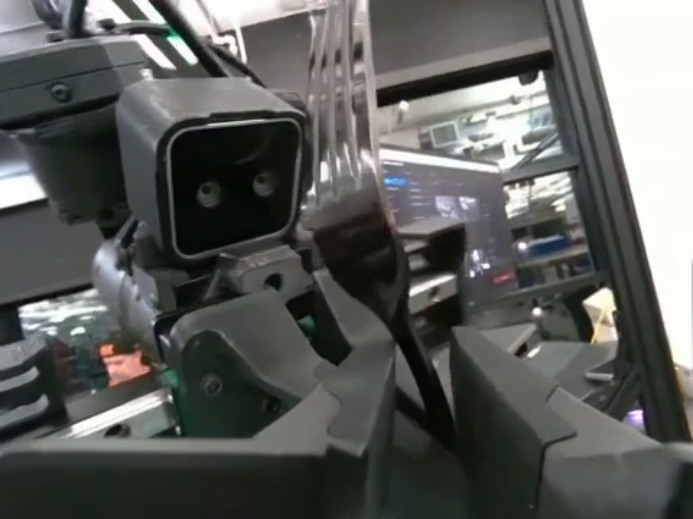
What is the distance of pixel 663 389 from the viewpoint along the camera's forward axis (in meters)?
0.471

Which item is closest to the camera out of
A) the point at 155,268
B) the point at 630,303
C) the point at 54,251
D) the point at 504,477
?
the point at 504,477

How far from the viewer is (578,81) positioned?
494 mm

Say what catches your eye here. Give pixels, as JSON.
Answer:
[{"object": "dark grey fork", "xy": [358, 216]}]

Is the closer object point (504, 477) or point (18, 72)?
point (504, 477)

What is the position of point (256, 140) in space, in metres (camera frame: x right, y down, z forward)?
(-0.028, -0.038, 0.151)

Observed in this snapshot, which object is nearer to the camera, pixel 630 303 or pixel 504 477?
pixel 504 477

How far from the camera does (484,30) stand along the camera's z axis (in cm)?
296.4

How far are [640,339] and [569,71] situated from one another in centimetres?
30.2

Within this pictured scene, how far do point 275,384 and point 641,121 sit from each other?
3639 millimetres

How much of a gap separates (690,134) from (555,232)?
1057 millimetres

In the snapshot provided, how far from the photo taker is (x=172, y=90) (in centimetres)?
15.1

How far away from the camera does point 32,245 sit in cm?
339.0

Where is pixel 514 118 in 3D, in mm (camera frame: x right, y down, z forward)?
(1227, -1025, 3330)

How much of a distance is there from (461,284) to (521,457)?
0.142 metres

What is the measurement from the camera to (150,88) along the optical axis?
0.151 m

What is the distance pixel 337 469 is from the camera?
0.036m

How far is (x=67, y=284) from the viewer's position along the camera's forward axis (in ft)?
11.072
